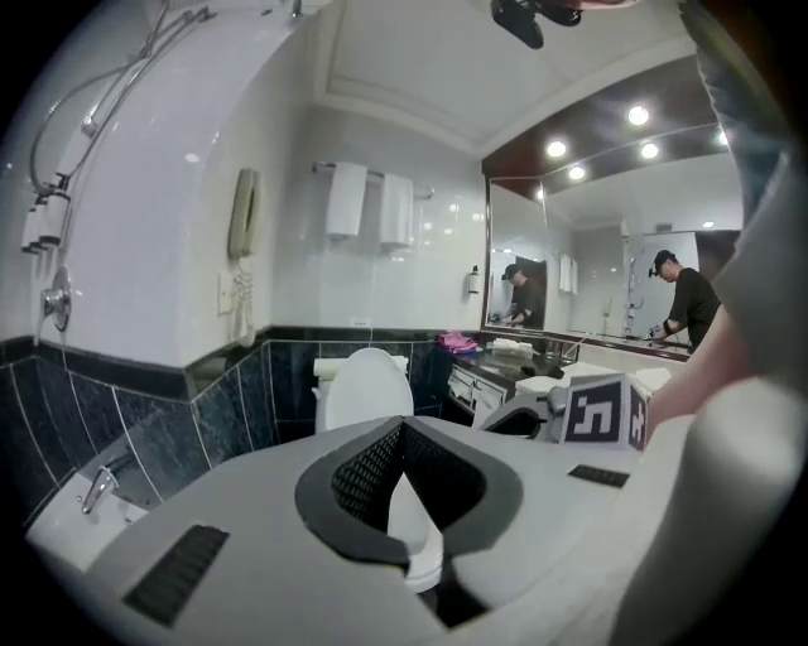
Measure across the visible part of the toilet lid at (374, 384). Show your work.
True span ≈ 30.3 cm
Endpoints: (328, 392), (405, 379)
Apparent span = sqrt((405 - 328)^2 + (392 - 379)^2) = 78 px
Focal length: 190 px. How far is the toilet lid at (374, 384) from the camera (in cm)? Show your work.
Distance from the camera = focal length * true span / apparent span = 190 * 30.3 / 78 = 73.8 cm
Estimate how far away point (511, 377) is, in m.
0.60
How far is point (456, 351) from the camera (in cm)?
91.8
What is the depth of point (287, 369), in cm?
77.8
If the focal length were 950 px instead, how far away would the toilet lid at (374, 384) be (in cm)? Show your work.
Distance from the camera = focal length * true span / apparent span = 950 * 30.3 / 78 = 369.0 cm
